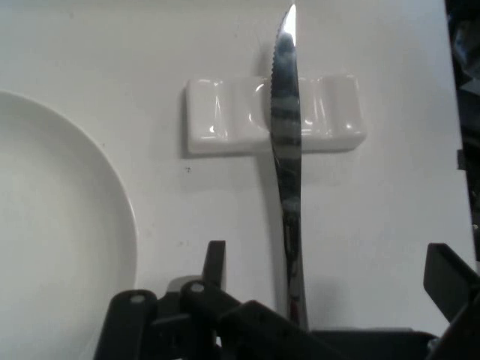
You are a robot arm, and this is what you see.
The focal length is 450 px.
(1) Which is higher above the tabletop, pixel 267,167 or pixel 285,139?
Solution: pixel 285,139
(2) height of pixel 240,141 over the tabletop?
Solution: around 1.6 cm
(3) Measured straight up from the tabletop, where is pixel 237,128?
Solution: around 1.7 cm
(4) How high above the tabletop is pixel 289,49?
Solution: around 2.5 cm
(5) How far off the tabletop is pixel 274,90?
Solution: around 2.5 cm
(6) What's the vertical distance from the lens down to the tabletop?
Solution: around 26.7 cm
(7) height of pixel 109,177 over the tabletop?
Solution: around 2.1 cm
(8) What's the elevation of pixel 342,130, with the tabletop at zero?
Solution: around 1.9 cm
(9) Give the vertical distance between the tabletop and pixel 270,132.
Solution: around 1.8 cm
